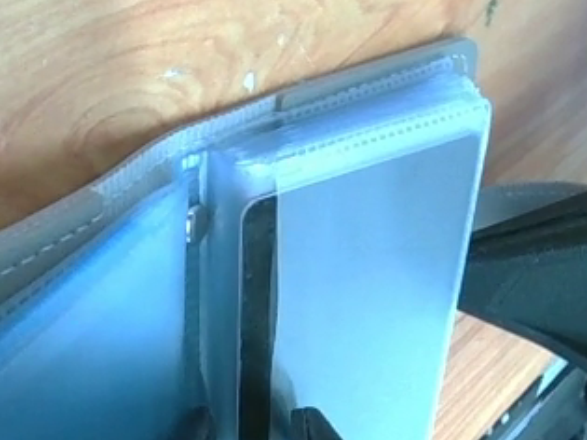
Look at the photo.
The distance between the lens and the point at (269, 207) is 0.124m.
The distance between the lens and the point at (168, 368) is 0.123m.
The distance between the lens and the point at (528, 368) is 0.290m.
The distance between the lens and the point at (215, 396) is 0.136m.
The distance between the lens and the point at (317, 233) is 0.133m.
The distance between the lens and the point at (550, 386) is 0.321m.
